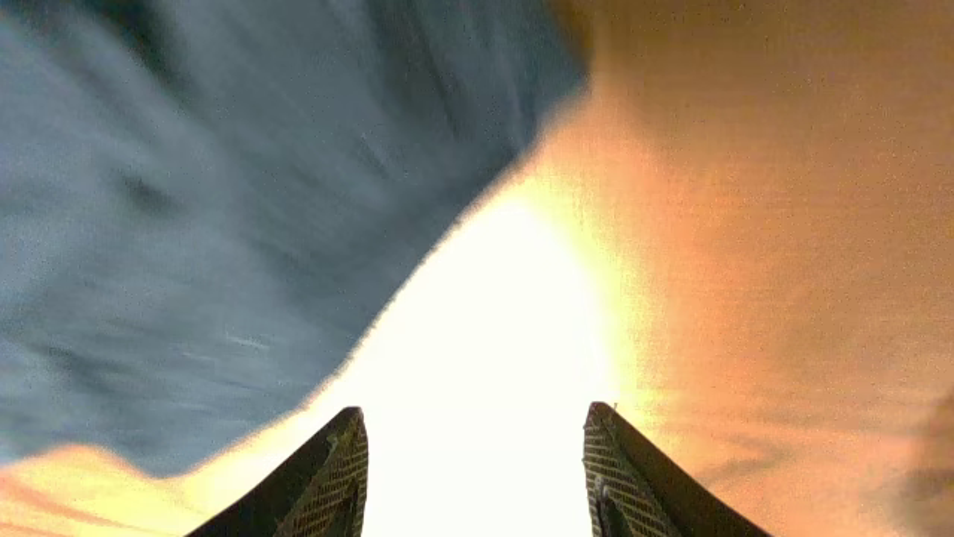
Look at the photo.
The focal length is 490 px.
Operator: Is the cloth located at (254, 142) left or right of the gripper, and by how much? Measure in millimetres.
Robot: 77 mm to the left to line up with the cloth located at (254, 142).
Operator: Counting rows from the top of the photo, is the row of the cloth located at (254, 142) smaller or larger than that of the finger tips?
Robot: The row number is smaller for the cloth located at (254, 142).
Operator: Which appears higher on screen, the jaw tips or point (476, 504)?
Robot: In the photo, the jaw tips appear higher than point (476, 504).
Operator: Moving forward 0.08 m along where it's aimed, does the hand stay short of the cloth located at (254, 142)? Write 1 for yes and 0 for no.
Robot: 1
